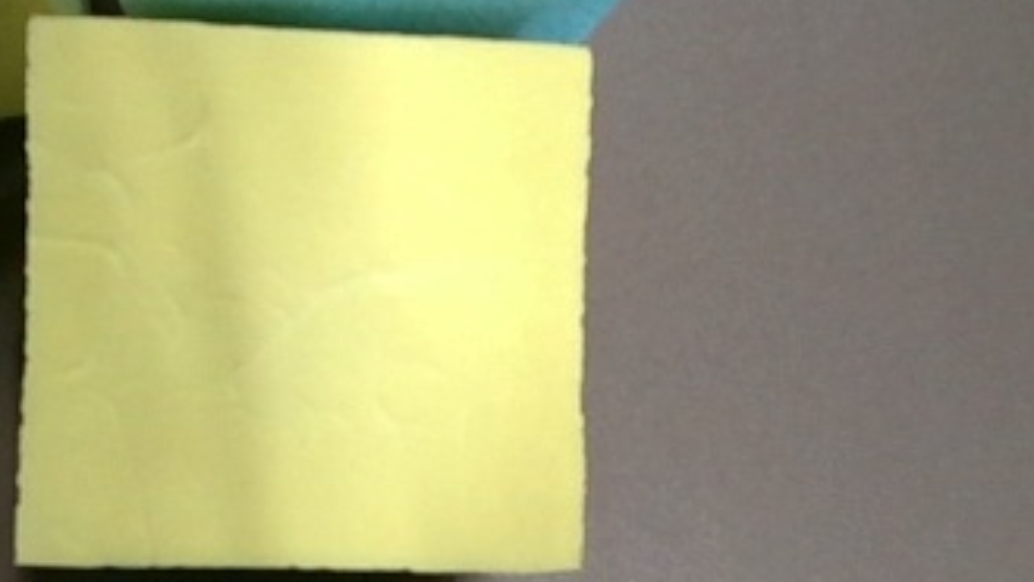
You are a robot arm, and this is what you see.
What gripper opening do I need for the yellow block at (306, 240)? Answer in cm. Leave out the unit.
6.0
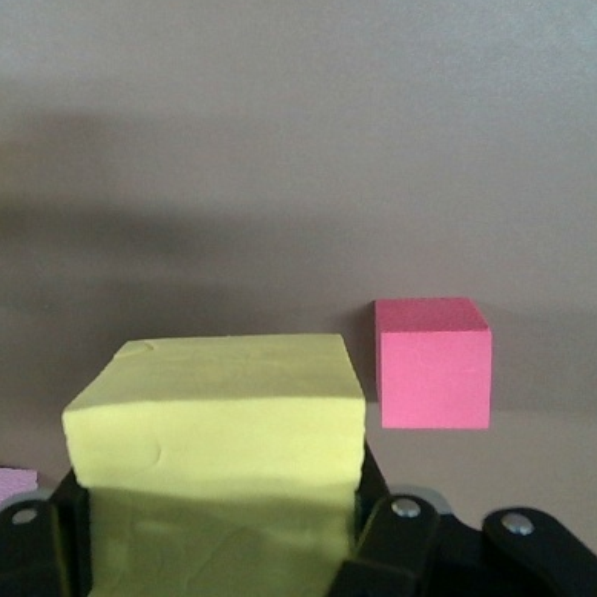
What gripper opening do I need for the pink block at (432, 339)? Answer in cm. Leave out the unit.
6.2
